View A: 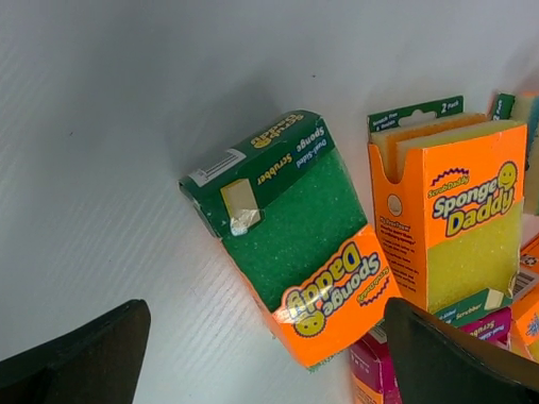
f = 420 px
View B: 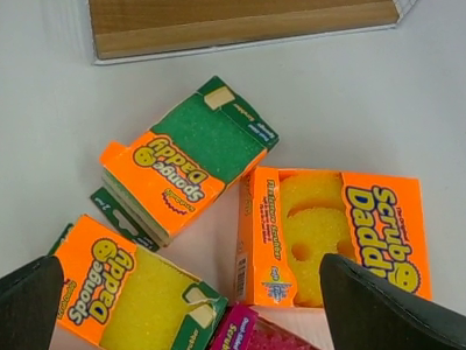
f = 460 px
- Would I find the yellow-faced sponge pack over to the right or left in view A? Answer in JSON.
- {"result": "right"}
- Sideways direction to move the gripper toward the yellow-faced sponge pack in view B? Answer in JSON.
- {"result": "left"}
